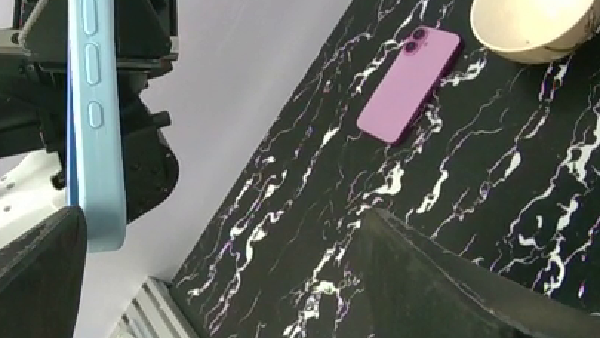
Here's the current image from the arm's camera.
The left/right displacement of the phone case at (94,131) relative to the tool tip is 3cm to the left.
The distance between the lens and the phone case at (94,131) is 15cm.
